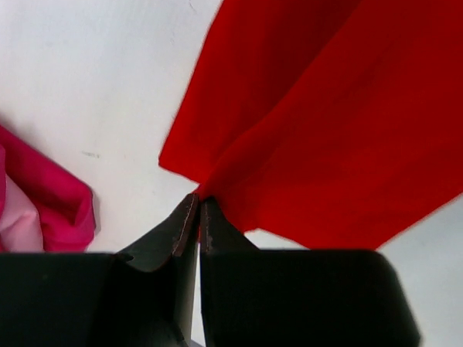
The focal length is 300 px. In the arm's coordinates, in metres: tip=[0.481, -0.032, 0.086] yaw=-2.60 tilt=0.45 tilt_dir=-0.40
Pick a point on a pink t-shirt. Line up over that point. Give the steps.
Pink t-shirt: pixel (30, 200)
Spot straight below the gripper: (229, 147)
Offset right in the picture ~ -0.180 m
Offset up in the picture ~ -0.072 m
Picture right, in the arm's axes = (cos(yaw), sin(yaw)) = (cos(-2.60), sin(-2.60)) = (-0.857, -0.516)
Picture up, in the arm's axes = (-sin(yaw), cos(yaw)) = (0.516, -0.857)
Move = offset right * picture right + offset up * picture up = -0.180 * (-0.857, -0.516) + (-0.072) * (0.516, -0.857) = (0.117, 0.155) m
Target = tip + move = (0.481, -0.032) + (0.117, 0.155) = (0.598, 0.123) m
Distance to move = sqrt(0.117**2 + 0.155**2) = 0.194 m
Already lined up (within 0.02 m)? 0.194 >= 0.02, so no
